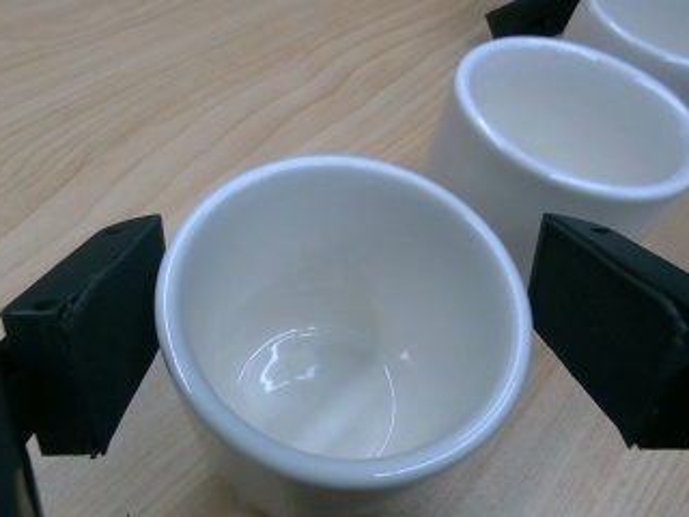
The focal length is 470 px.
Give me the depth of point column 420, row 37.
The distance between the lens and point column 420, row 37 is 10.5 inches.

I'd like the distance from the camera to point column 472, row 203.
The camera sees point column 472, row 203 at a depth of 4.8 inches.

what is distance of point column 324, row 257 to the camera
From the lens, point column 324, row 257 is about 4.5 inches away.

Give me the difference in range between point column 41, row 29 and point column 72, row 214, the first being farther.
The additional distance from the camera to point column 41, row 29, beyond point column 72, row 214, is 2.5 inches.

